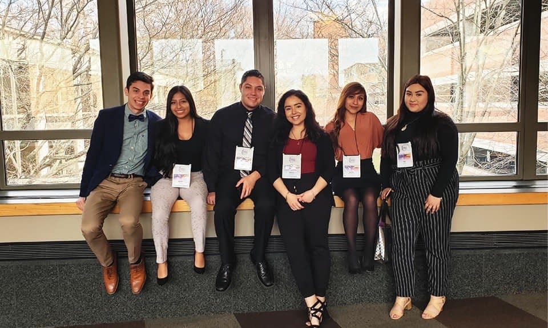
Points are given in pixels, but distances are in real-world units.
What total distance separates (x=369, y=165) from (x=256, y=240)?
2.94 feet

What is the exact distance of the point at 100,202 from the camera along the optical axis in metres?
2.53

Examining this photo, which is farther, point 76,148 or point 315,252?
point 76,148

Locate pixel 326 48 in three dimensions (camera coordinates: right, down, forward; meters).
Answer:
(0.42, -0.93, 3.30)

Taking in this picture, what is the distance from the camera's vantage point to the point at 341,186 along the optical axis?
8.86ft

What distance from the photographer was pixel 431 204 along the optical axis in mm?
2504

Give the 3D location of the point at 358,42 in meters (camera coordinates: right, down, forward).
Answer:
(0.69, -0.98, 3.31)

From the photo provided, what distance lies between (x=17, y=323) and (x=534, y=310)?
3354 millimetres

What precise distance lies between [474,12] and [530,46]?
1.70 ft

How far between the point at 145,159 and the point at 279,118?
92 cm

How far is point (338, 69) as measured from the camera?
333 centimetres

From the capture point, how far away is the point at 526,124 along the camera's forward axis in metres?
3.31

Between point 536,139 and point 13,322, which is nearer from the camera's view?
point 13,322

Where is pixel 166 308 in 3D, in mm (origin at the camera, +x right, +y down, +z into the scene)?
(-718, 965, 2727)

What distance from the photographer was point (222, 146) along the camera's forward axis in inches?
108

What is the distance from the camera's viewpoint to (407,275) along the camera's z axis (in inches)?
101

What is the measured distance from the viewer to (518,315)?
2559 millimetres

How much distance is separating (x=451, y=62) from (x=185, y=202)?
7.77 ft

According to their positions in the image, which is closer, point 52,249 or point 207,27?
point 52,249

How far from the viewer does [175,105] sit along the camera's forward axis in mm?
2688

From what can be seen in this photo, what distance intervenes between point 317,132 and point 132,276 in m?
1.48
